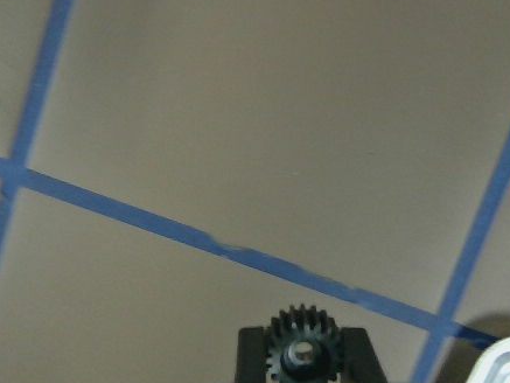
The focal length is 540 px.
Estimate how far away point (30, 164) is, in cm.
27.9
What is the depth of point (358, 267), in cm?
28.9
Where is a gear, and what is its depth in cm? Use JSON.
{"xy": [305, 349], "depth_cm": 14.8}
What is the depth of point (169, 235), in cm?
28.5
